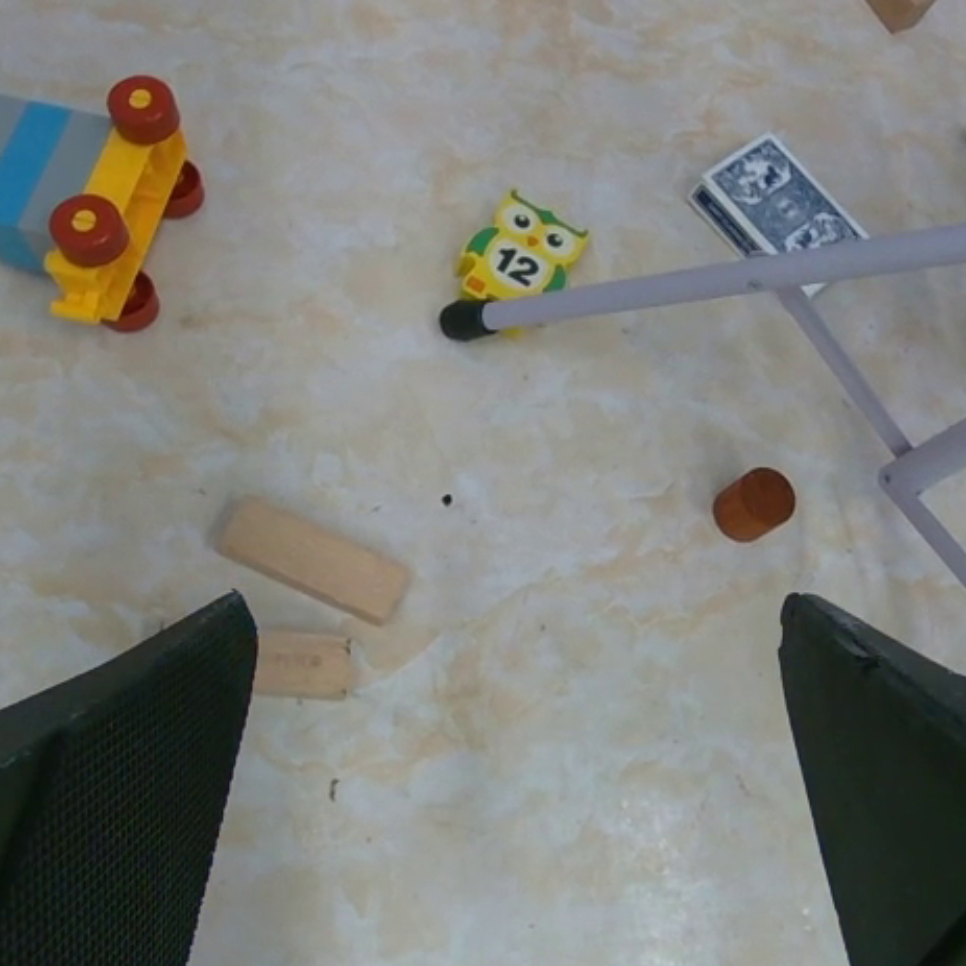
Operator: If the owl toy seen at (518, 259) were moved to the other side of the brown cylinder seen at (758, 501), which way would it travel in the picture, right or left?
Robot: Right
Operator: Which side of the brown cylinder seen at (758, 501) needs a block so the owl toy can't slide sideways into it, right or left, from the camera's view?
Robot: Left
